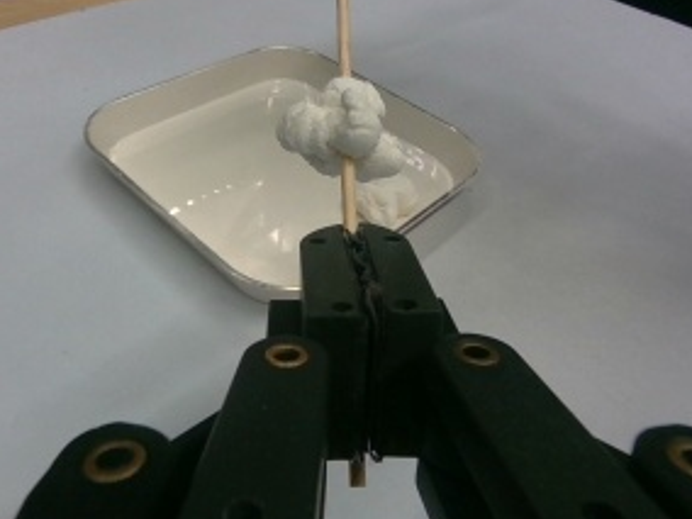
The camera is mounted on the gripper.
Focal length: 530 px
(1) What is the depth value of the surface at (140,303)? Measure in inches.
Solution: 7.8 inches
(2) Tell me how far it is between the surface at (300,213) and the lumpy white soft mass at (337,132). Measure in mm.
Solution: 107 millimeters
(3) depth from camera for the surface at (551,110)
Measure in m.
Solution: 0.343 meters
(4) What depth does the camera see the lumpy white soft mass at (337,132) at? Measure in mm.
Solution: 138 millimeters
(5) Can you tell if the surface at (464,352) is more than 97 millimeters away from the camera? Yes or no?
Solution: no
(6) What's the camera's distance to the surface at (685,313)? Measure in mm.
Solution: 240 millimeters
